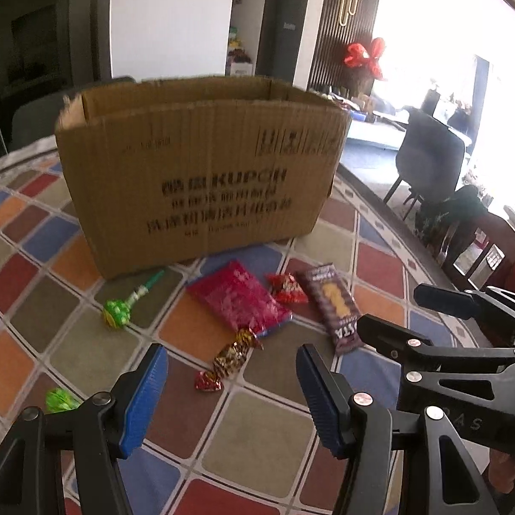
Q: If a lidar swept both from the same distance, which of the cardboard box at pixel (174, 170) or the pink snack bag at pixel (231, 291) would it hit with fewer beams?
A: the pink snack bag
Q: After the wrist spins the camera 360 degrees about its viewing axis, where does the cardboard box at pixel (174, 170) appear, left or right?
A: left
